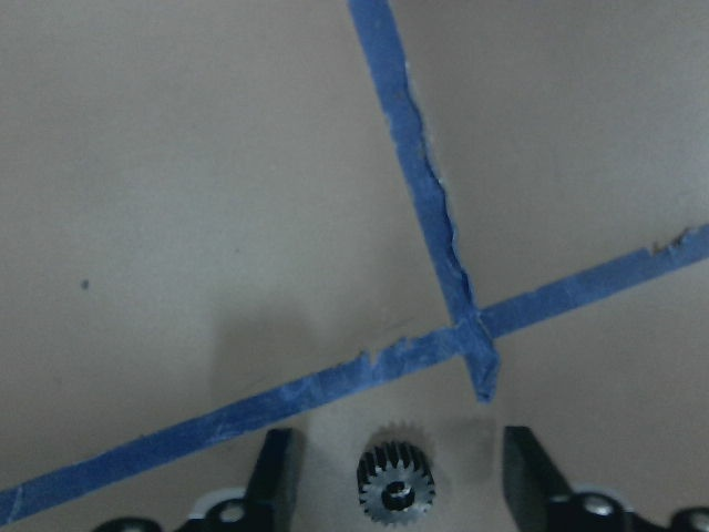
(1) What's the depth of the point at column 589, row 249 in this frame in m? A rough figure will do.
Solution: About 0.15 m.
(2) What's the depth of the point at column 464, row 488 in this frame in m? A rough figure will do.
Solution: About 0.16 m.
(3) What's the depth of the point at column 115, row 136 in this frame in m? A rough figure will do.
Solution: About 0.13 m.
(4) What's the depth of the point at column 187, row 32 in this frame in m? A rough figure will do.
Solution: About 0.13 m.
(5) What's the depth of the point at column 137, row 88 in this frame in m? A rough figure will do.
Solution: About 0.13 m.
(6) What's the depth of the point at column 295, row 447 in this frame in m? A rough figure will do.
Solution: About 0.15 m.
